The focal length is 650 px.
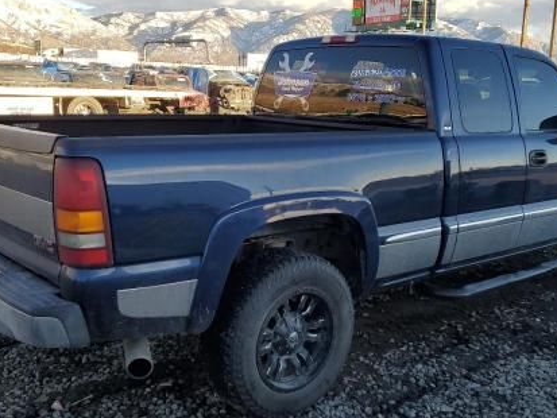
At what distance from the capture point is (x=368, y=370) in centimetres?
372

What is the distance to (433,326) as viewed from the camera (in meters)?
4.36

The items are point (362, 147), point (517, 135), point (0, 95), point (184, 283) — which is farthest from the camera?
point (0, 95)

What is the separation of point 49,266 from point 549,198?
3.34 m

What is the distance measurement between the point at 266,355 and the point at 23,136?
1.49m

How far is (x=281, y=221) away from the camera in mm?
3121

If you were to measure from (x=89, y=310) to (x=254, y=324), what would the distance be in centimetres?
75

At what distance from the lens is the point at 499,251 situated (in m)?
4.19

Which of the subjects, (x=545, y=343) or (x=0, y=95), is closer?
(x=545, y=343)

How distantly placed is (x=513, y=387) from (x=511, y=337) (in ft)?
2.45

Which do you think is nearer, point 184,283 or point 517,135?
point 184,283

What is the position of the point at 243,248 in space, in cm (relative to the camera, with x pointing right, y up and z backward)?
(-17, -20, -320)

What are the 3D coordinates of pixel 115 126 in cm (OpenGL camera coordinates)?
(-116, 59, -469)

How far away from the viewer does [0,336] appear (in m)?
4.01

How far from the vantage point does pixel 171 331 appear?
109 inches

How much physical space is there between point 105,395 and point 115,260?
111 cm

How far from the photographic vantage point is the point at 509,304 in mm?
4868

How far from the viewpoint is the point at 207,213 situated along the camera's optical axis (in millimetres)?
2744

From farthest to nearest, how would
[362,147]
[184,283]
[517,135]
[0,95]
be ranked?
[0,95], [517,135], [362,147], [184,283]

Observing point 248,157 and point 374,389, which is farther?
point 374,389

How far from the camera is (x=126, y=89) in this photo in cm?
1877

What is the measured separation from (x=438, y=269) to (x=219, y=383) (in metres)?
1.56

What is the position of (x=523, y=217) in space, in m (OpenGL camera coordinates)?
(1.63, -0.06, -4.21)
